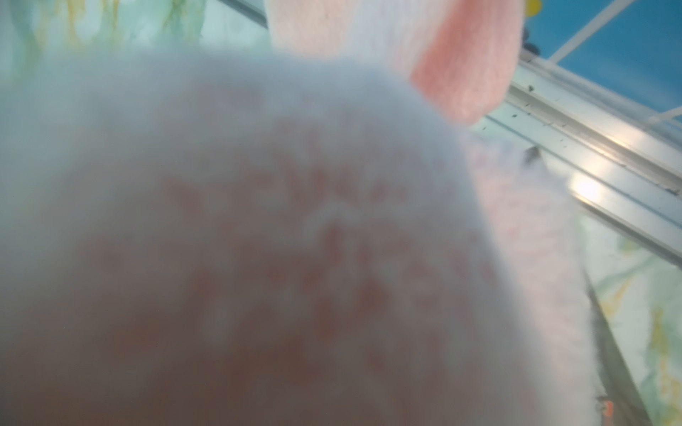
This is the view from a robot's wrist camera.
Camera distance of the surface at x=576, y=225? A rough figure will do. Somewhere near 4 inches.
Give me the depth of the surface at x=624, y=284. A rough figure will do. Somewhere near 4 inches.
